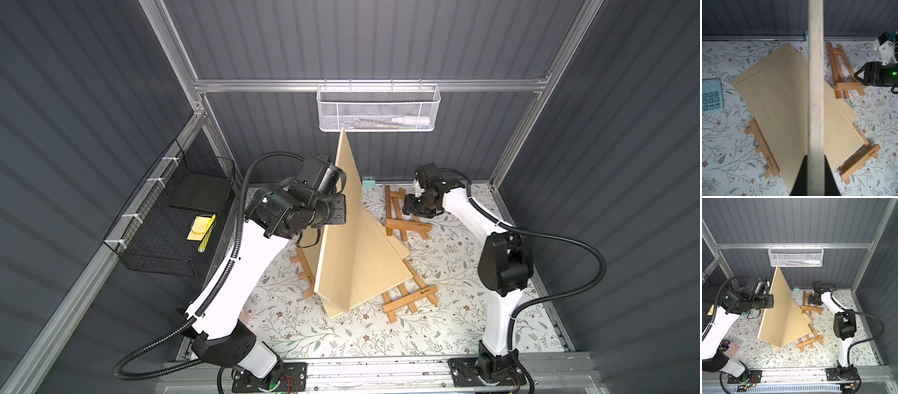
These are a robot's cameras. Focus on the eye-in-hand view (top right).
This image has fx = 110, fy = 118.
Distance of point 777,38 from the lens? [centimetres] Digits only. 55.5
what is distance of point 885,18 to the camera
[centimetres] Digits only. 50.3
how far away is point 867,161 from the camera in this shot
[centimetres] Digits only. 42.8
What's the range from the camera to point 735,22? [centimetres] Digits only. 50.6
Which one is closer up, point 750,158 or point 798,15? point 750,158
how far apart point 867,161 and point 777,38
[centimetres] Digits only. 66.4
